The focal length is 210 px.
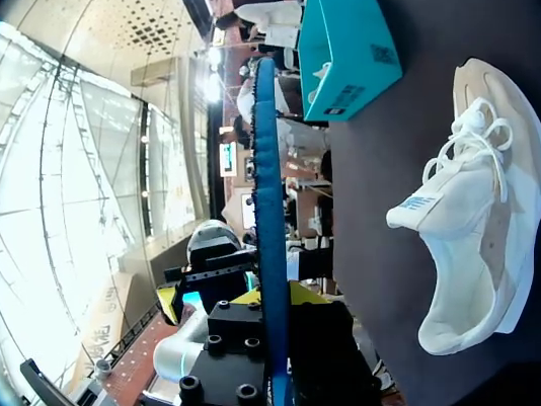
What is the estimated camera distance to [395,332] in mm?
345

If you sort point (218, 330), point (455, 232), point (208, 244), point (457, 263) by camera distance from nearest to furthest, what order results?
point (218, 330), point (455, 232), point (457, 263), point (208, 244)

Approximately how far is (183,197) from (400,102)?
7.012 metres

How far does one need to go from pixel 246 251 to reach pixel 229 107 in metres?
6.326

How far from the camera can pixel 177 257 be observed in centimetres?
612.7

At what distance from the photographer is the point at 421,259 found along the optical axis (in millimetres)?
289

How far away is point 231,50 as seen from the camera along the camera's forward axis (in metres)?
5.007

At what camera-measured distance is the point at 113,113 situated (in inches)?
159.97

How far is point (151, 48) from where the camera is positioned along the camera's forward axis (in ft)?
13.919

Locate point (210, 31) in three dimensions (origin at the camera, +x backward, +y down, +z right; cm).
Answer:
(-463.5, -506.6, -186.8)

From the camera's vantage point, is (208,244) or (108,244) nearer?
(208,244)

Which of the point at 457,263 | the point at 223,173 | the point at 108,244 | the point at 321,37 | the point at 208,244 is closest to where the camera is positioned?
the point at 457,263

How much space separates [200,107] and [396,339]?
6.924m

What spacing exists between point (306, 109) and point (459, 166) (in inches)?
23.33

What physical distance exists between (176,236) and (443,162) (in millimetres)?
7081

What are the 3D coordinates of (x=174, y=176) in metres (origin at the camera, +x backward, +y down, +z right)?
(-6.211, -0.825, -3.017)

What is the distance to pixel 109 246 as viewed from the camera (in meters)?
3.813

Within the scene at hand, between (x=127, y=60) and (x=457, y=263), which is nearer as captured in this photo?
(x=457, y=263)

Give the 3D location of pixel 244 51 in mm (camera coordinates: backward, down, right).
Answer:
(-5057, -4432, -812)

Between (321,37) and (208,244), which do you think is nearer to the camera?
(208,244)

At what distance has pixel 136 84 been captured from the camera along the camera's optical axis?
4640 mm

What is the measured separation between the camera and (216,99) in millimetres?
5876

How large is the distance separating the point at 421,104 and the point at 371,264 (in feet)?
1.363
